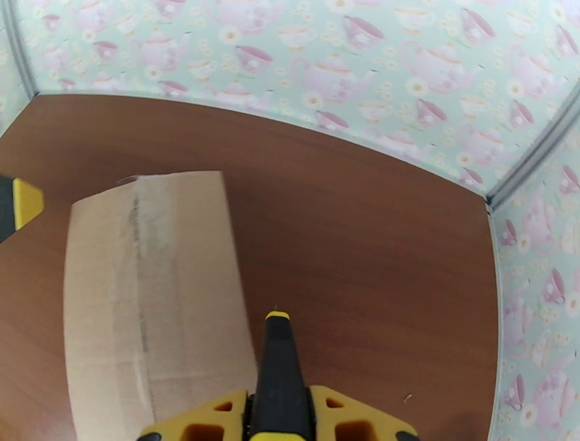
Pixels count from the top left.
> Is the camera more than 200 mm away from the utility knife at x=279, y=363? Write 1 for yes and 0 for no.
0
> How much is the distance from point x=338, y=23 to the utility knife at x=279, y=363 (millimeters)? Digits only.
467
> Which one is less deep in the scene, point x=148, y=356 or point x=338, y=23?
point x=148, y=356
